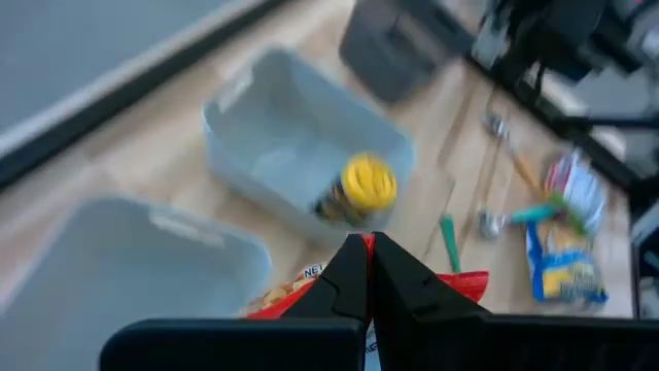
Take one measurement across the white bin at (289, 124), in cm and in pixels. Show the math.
True span: about 15.2 cm
Edge pixels: (263, 206), (344, 89)
Span in the image = sqrt((344 - 263)^2 + (206 - 89)^2) = 142 px
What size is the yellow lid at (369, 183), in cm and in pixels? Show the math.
True span: about 4.9 cm
Edge pixels: (349, 163), (390, 204)
Span in the image = sqrt((390 - 349)^2 + (204 - 163)^2) = 58 px
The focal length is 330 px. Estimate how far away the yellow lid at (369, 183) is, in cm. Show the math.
Distance from the camera = focal length * true span / span in the image = 330 * 4.9 / 58 = 27.9 cm
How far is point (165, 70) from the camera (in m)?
0.360
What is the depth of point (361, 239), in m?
0.100
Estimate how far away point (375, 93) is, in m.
0.500
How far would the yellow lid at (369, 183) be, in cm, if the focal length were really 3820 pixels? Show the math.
Distance from the camera = focal length * true span / span in the image = 3820 * 4.9 / 58 = 322.7 cm
